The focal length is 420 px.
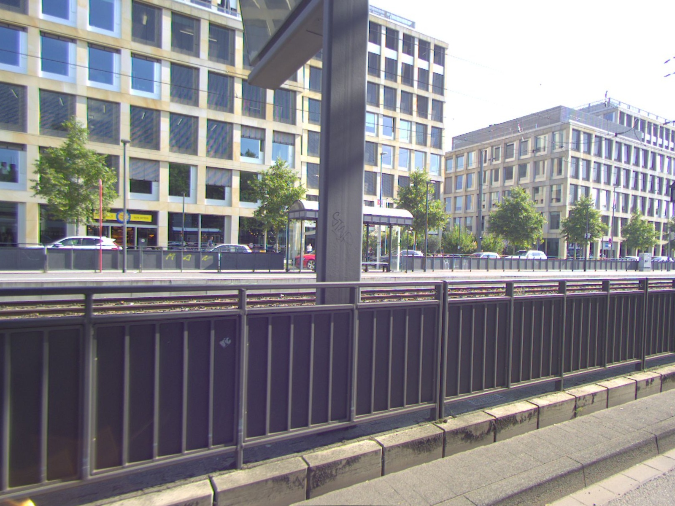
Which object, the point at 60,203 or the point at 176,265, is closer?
the point at 176,265

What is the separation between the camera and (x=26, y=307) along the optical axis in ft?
28.3

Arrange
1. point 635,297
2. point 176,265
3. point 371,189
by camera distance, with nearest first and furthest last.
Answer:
1. point 635,297
2. point 176,265
3. point 371,189

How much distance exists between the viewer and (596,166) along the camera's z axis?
202 ft

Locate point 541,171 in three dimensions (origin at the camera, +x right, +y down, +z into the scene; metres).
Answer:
(30.15, -11.59, 60.55)

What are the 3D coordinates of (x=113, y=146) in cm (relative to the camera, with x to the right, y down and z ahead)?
(-1632, -748, 3086)

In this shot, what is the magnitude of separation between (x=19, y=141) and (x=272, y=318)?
103ft

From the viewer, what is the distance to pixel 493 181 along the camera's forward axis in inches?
2693

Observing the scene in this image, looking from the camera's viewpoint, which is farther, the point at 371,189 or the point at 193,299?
the point at 371,189

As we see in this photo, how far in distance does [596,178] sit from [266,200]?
5478cm

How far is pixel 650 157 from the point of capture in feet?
226

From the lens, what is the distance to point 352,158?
8.76 ft

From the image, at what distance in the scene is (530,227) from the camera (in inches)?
1644

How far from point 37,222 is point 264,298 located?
26.2 metres

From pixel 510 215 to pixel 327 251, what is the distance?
148 feet

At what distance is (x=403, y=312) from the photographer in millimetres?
6689

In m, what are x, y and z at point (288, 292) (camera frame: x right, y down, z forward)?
(-1.50, 1.18, 12.99)

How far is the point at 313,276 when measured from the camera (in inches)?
101

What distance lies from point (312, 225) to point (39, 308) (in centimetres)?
867

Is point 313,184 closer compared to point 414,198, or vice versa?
point 313,184

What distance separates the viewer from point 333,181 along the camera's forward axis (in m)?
2.61

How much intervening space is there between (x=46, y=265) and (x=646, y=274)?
103ft

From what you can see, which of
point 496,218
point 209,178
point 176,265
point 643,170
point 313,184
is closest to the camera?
point 313,184
